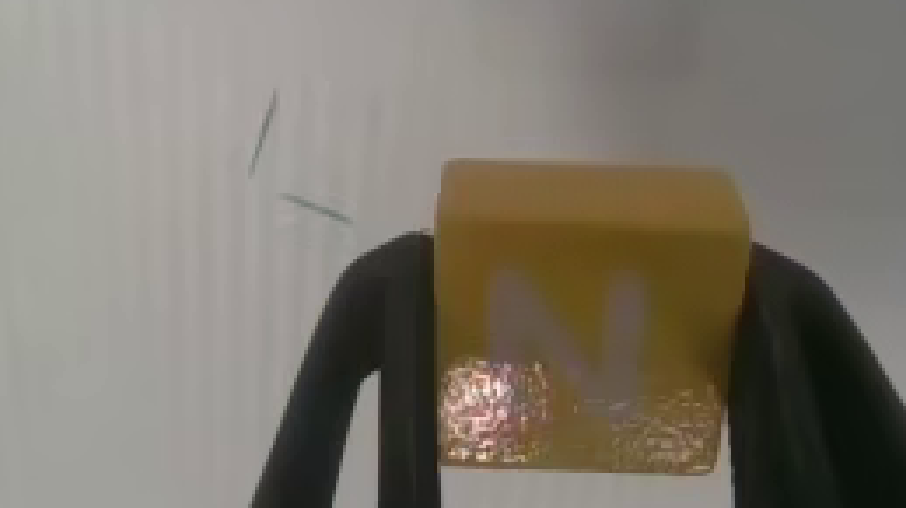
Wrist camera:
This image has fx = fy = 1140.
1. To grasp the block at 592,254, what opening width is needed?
29 millimetres
